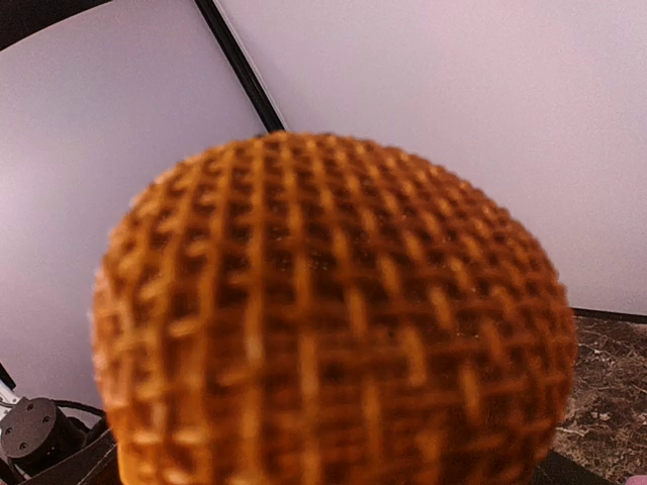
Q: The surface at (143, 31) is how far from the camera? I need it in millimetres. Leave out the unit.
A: 618
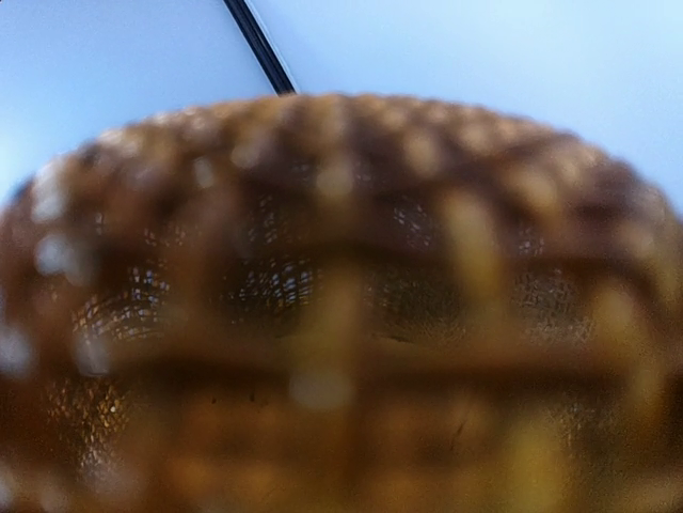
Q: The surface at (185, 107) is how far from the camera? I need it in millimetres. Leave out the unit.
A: 648
